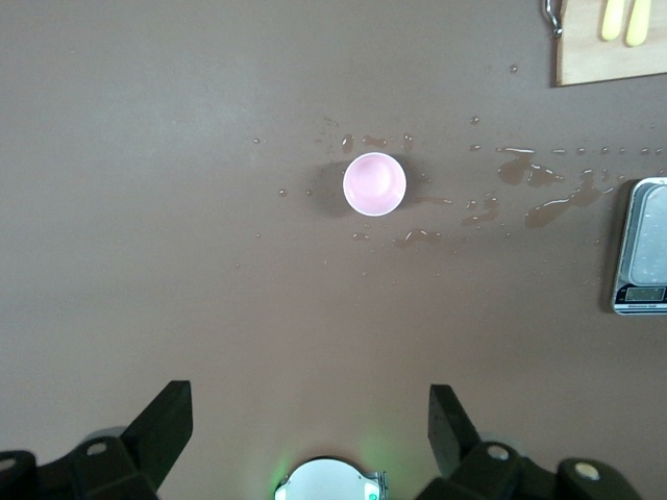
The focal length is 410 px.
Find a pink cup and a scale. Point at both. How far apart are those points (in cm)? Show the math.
Pink cup: pixel (373, 181), depth ≈ 54.5 cm
Scale: pixel (640, 291), depth ≈ 58.2 cm
Offset in the image plane ≈ 42.0 cm
Depth offset = 58.2 − 54.5 = 3.7 cm
Straight-line distance = √(offset in the image plane² + depth offset²) = √(42.0² + 3.7²) = 42.2 cm
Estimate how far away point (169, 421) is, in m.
0.130
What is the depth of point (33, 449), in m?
0.723
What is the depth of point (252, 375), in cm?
66.9
